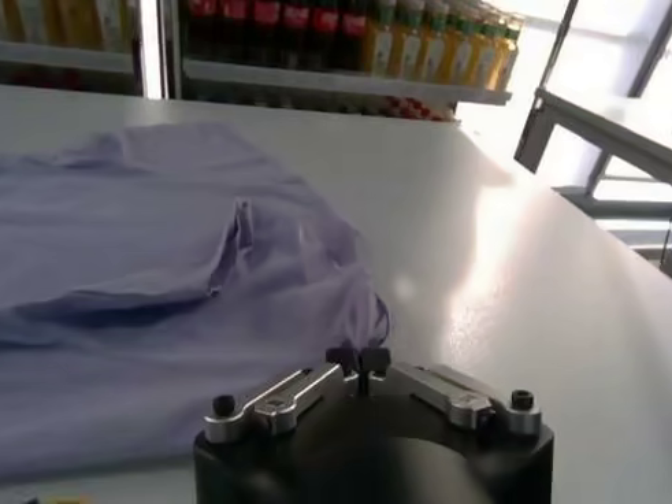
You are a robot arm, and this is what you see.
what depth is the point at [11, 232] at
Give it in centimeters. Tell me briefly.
The camera is separated from the point at [11, 232] by 31.9 cm.
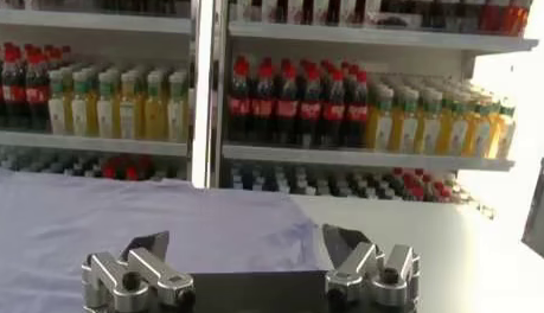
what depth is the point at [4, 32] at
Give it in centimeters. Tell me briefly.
The camera is separated from the point at [4, 32] by 139.1 cm.
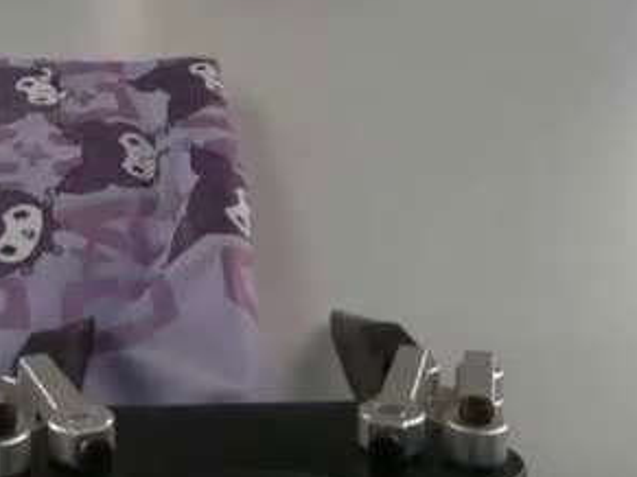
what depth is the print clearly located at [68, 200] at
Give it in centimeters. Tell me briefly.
The camera is separated from the print clearly located at [68, 200] by 25.7 cm.
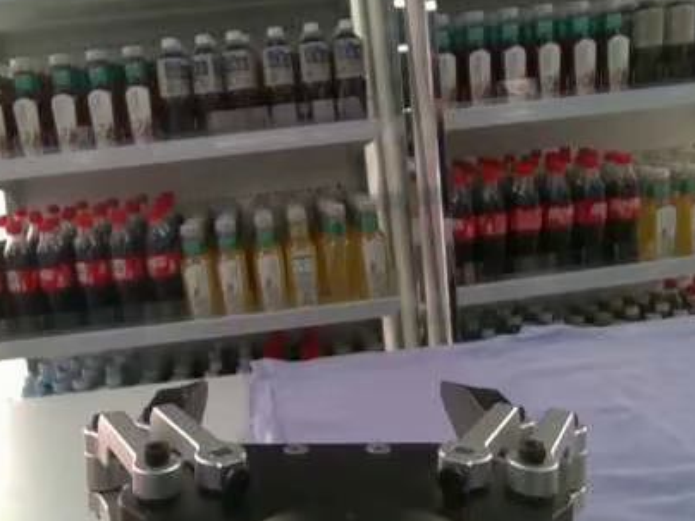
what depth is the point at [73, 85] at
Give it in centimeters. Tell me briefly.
The camera is separated from the point at [73, 85] by 107.3 cm.
